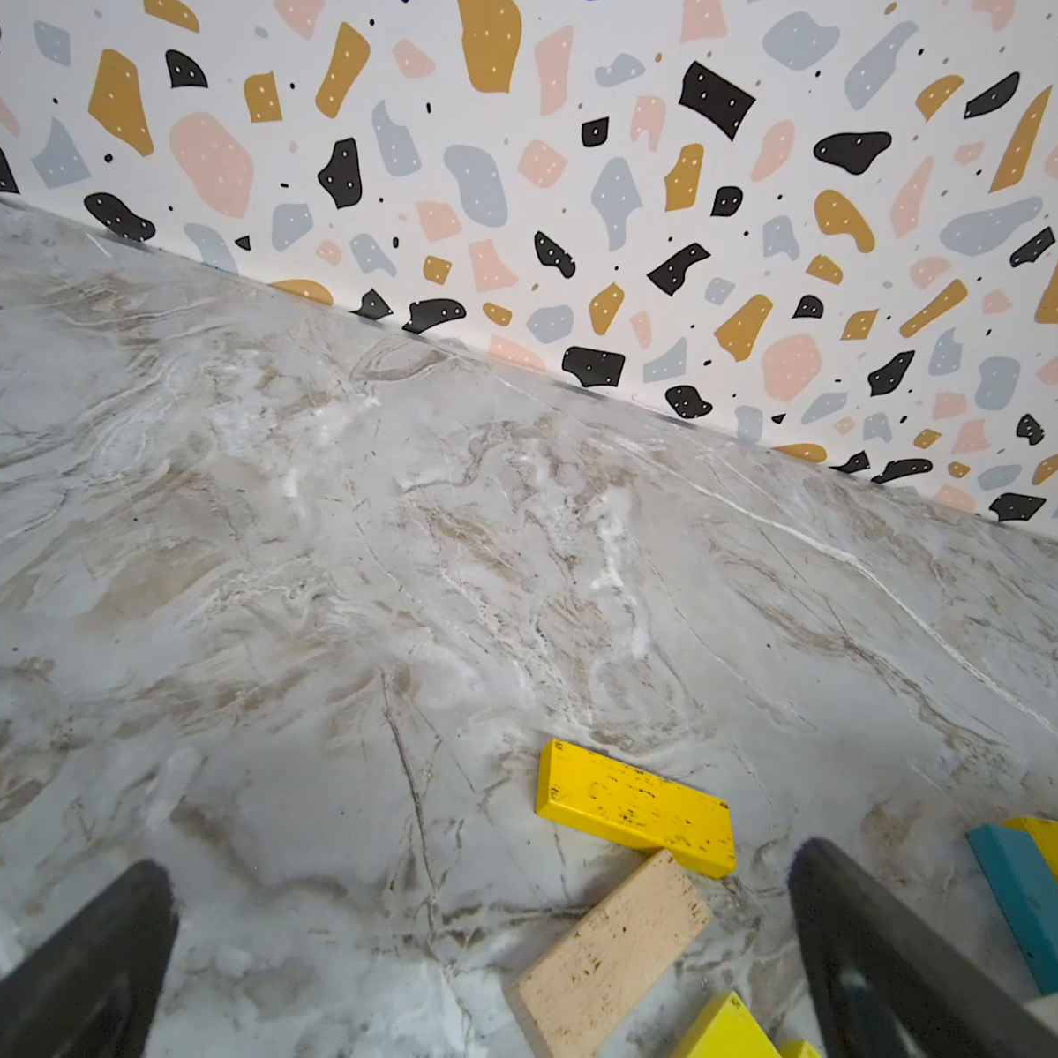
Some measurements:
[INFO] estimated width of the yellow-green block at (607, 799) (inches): 1.2
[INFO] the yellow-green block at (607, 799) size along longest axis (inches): 3.7
